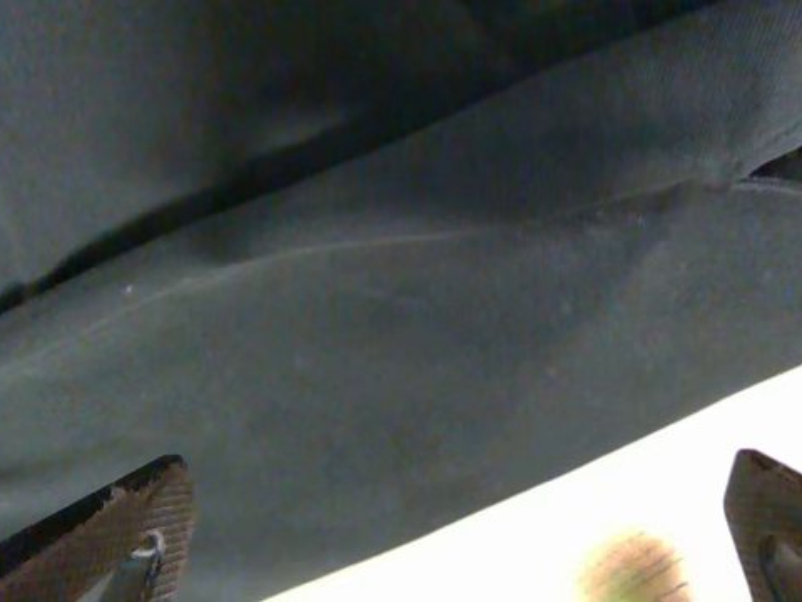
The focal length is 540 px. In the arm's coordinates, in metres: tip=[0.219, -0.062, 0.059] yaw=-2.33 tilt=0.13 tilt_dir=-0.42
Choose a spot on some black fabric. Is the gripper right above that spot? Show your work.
Black fabric: pixel (398, 336)
Going straight down, the gripper lands at: (466, 341)
Gap right in the picture ≈ -0.020 m
Gap up in the picture ≈ 0.001 m
Picture right, in the arm's axes = (cos(yaw), sin(yaw)) = (cos(-2.33), sin(-2.33)) = (-0.688, -0.725)
Picture up, in the arm's axes = (-sin(yaw), cos(yaw)) = (0.725, -0.688)
Move = gap right · picture right + gap up · picture up = -0.020 · (-0.688, -0.725) + 0.001 · (0.725, -0.688) = (0.014, 0.014) m
Goal = tip + move = (0.219, -0.062) + (0.014, 0.014) = (0.233, -0.048) m
Distance to move = √(0.014² + 0.014²) = 0.01980 m
Lined up (within 0.02 m)? 0.01980 < 0.02, so yes
